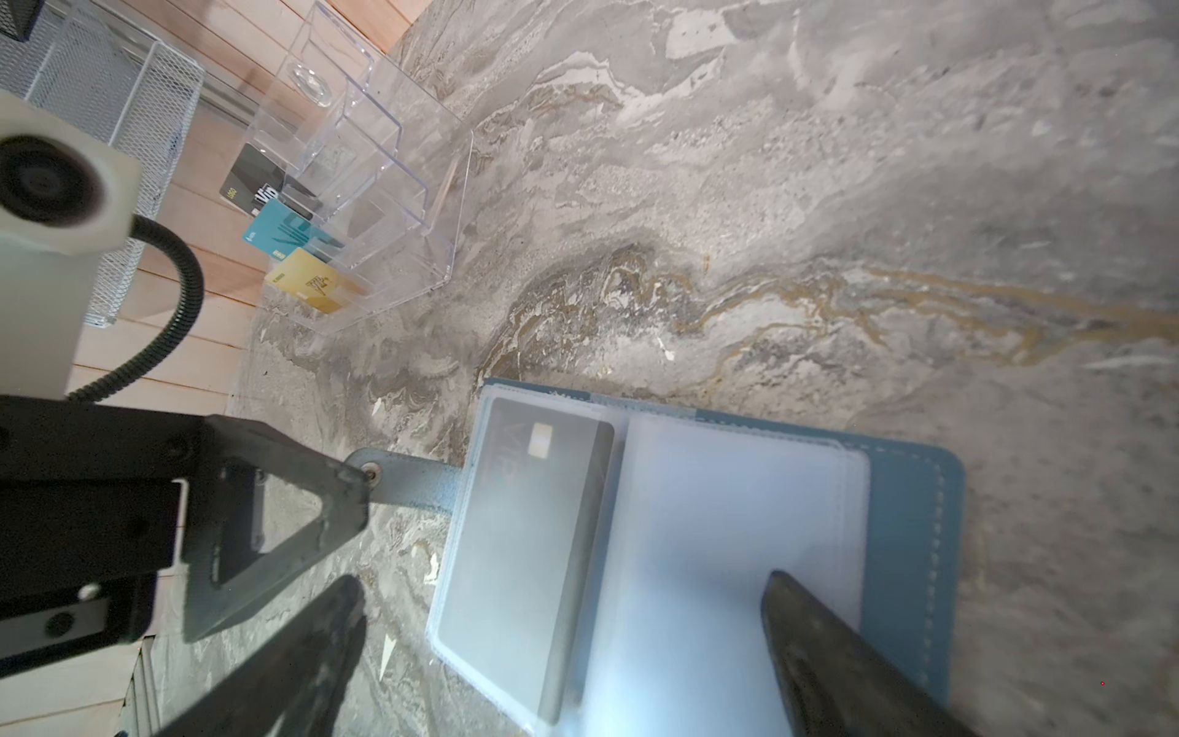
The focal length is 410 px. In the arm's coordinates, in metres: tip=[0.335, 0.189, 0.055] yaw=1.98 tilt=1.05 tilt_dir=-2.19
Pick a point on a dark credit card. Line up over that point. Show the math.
Dark credit card: pixel (530, 542)
Going straight down, the gripper lands at: (626, 584)
Gap right in the image ≈ -0.036 m
Gap up in the image ≈ 0.010 m
Image right, in the arm's axes = (cos(yaw), sin(yaw)) = (cos(1.98), sin(1.98)) = (-0.398, 0.917)
Image up, in the arm's axes = (-sin(yaw), cos(yaw)) = (-0.917, -0.398)
Move = gap right × image right + gap up × image up = -0.036 × (-0.398, 0.917) + 0.010 × (-0.917, -0.398) = (0.005, -0.037) m
Target = tip + move = (0.335, 0.189) + (0.005, -0.037) = (0.340, 0.152) m
Distance to move = √(0.005² + (-0.037)²) = 0.037 m
Lined up before the move (within 0.02 m)? 0.037 ≥ 0.02, so no
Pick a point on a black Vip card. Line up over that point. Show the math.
Black Vip card: pixel (255, 182)
Going straight down, the gripper lands at: (626, 584)
Gap right in the image ≈ -0.252 m
Gap up in the image ≈ 0.238 m
Image right, in the arm's axes = (cos(yaw), sin(yaw)) = (cos(1.98), sin(1.98)) = (-0.398, 0.917)
Image up, in the arm's axes = (-sin(yaw), cos(yaw)) = (-0.917, -0.398)
Move = gap right × image right + gap up × image up = -0.252 × (-0.398, 0.917) + 0.238 × (-0.917, -0.398) = (-0.118, -0.326) m
Target = tip + move = (0.335, 0.189) + (-0.118, -0.326) = (0.217, -0.137) m
Distance to move = √((-0.118)² + (-0.326)²) = 0.347 m
Lined up before the move (within 0.02 m)? 0.347 ≥ 0.02, so no
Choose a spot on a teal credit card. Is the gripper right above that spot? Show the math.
Teal credit card: pixel (287, 232)
Going straight down, the gripper lands at: (626, 584)
Gap right in the image ≈ -0.255 m
Gap up in the image ≈ 0.212 m
Image right, in the arm's axes = (cos(yaw), sin(yaw)) = (cos(1.98), sin(1.98)) = (-0.398, 0.917)
Image up, in the arm's axes = (-sin(yaw), cos(yaw)) = (-0.917, -0.398)
Move = gap right × image right + gap up × image up = -0.255 × (-0.398, 0.917) + 0.212 × (-0.917, -0.398) = (-0.093, -0.318) m
Target = tip + move = (0.335, 0.189) + (-0.093, -0.318) = (0.242, -0.129) m
Distance to move = √((-0.093)² + (-0.318)²) = 0.331 m
Lined up (within 0.02 m)? 0.331 ≥ 0.02, so no
